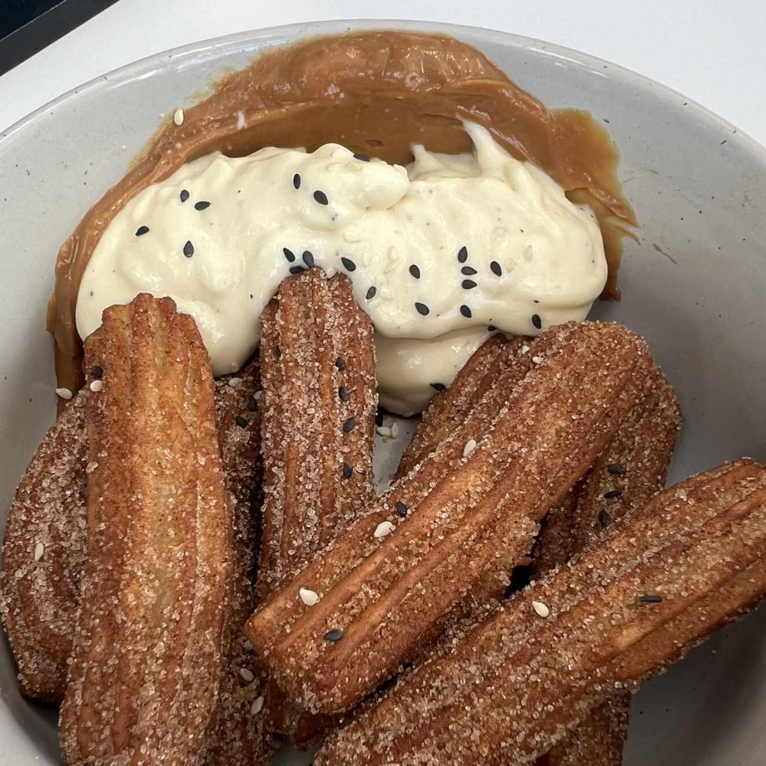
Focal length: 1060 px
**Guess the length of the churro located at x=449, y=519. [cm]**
9.0 cm.

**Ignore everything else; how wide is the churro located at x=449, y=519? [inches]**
0.9 in.

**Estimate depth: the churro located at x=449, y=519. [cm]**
19.1 cm.

